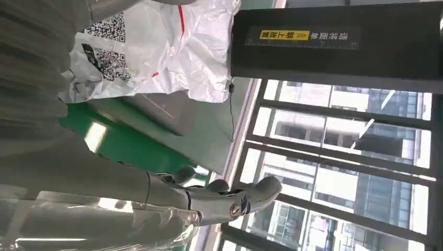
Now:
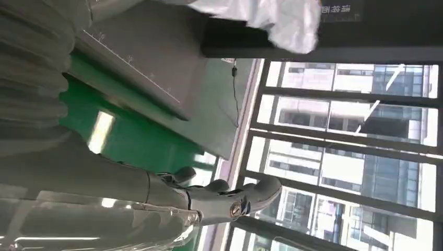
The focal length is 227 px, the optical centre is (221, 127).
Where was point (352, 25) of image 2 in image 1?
[348, 54]
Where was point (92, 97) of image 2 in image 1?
[87, 111]
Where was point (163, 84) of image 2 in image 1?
[158, 101]
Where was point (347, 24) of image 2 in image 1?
[343, 52]
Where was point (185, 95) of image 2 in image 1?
[181, 112]
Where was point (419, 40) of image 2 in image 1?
[411, 73]
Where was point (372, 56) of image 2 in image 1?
[366, 84]
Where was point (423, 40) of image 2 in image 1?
[415, 73]
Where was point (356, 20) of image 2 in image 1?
[353, 48]
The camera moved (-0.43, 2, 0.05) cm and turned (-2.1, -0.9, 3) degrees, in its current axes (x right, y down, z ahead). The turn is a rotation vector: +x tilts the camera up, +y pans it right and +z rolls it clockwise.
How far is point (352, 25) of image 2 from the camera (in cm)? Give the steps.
Same point in image 1: (348, 54)
Lens distortion: small
Without the rotation = (348, 54) rotated by (2.1, 0.9, -3) degrees = (350, 37)
Disparity in y = 37 - 25 = 12 px
Pixels from centre = 37 - 127 = -90 px
Depth = (focal length * move down - pixels from centre * move ahead) / disparity = (227 * 2 - (-90) * 0.05) / 12 = (454 - (-4.5)) / 12 = 458.5 / 12 = 38.2 cm
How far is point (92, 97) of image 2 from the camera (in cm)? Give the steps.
Same point in image 1: (87, 111)
Lens distortion: small
Without the rotation = (87, 111) rotated by (2.1, 0.9, -3) degrees = (91, 110)
Disparity in y = 110 - 97 = 13 px
Pixels from centre = 110 - 127 = -17 px
Depth = (focal length * move down - pixels from centre * move ahead) / disparity = (227 * 2 - (-17) * 0.05) / 13 = (454 - (-0.85)) / 13 = 454.85 / 13 = 35.0 cm
